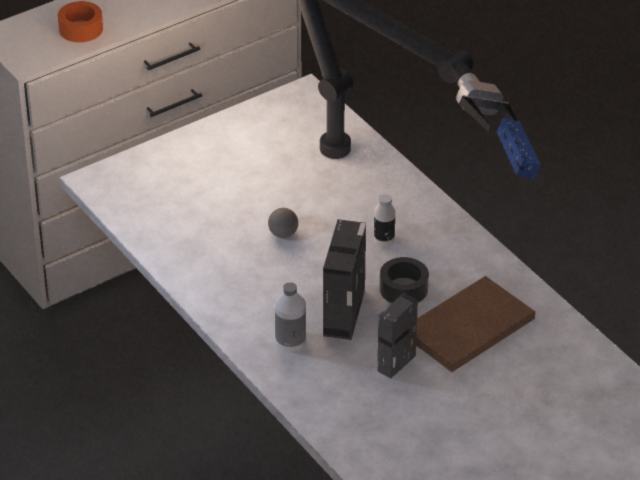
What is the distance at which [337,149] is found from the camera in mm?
5589

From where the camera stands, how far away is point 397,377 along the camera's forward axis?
5.05m

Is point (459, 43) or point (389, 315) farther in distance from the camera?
point (459, 43)

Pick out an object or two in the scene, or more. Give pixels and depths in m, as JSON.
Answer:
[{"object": "box", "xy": [397, 335], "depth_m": 4.980}]

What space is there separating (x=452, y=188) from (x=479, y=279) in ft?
4.55

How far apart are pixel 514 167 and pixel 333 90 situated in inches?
22.99

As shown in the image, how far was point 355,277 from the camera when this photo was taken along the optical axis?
5.07 meters

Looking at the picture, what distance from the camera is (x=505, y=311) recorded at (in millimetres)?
5171

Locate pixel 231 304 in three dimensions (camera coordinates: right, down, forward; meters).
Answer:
(-0.199, 0.145, 5.224)

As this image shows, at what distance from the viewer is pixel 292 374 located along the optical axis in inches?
199.05

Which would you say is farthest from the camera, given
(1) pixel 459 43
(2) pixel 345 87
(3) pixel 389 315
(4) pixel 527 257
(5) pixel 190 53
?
(1) pixel 459 43

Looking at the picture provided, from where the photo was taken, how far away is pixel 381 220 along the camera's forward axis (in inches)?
209.53

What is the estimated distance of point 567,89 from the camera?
696.5 cm

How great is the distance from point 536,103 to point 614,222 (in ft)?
1.87

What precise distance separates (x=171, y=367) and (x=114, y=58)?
0.83 metres

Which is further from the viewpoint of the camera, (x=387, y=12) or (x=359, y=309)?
(x=387, y=12)

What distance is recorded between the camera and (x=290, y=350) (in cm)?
510.7

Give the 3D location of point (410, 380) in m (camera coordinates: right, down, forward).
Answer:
(0.196, 0.305, 5.042)
